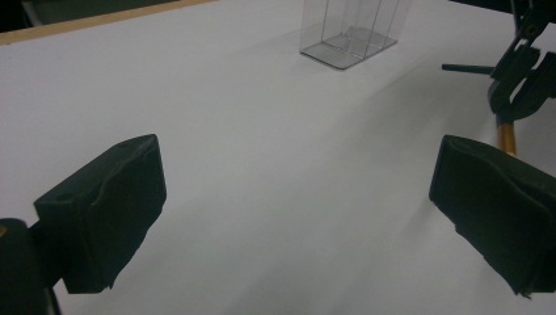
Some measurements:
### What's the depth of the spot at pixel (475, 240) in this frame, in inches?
Roughly 2.8 in

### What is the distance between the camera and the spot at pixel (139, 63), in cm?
Roughly 27.8 cm

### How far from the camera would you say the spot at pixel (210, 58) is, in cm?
Roughly 29.4 cm

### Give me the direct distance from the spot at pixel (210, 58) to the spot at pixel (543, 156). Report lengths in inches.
Roughly 11.7 in

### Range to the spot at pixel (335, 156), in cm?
Roughly 19.7 cm

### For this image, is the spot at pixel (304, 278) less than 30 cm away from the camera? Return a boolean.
True

